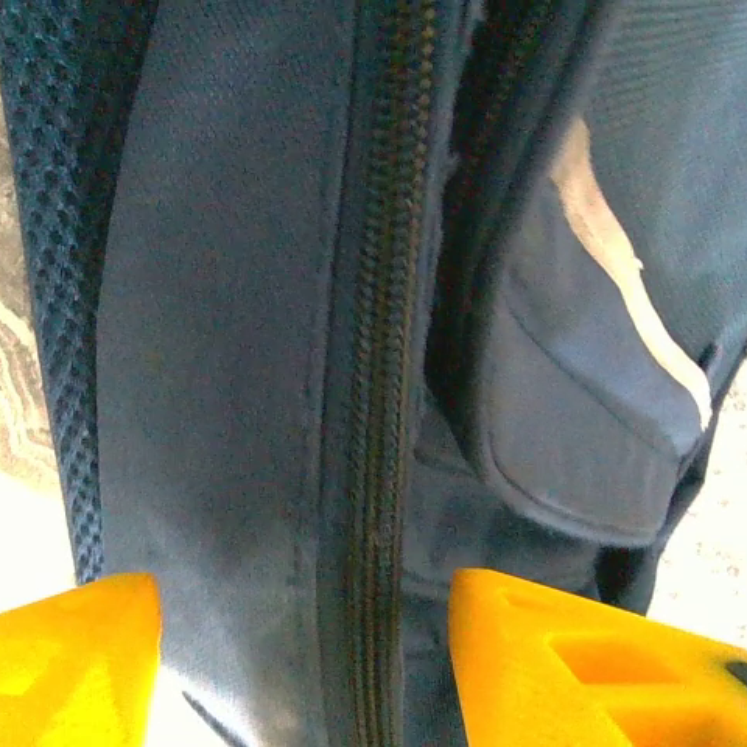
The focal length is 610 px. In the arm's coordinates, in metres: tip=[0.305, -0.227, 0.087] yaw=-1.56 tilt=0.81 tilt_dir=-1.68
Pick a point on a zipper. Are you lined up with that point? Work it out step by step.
Zipper: pixel (400, 112)
Going straight down, the gripper lands at: (301, 604)
Error right in the image ~ 0.017 m
Error up in the image ~ 0.068 m
Image right, in the arm's axes = (cos(yaw), sin(yaw)) = (cos(-1.56), sin(-1.56)) = (0.011, -1.000)
Image up, in the arm's axes = (-sin(yaw), cos(yaw)) = (1.000, 0.011)
Move = error right * image right + error up * image up = 0.017 * (0.011, -1.000) + 0.068 * (1.000, 0.011) = (0.068, -0.016) m
Target = tip + move = (0.305, -0.227) + (0.068, -0.016) = (0.373, -0.243) m
Distance to move = sqrt(0.068**2 + (-0.016)**2) = 0.070 m
Lined up (within 0.02 m)? 0.070 >= 0.02, so no
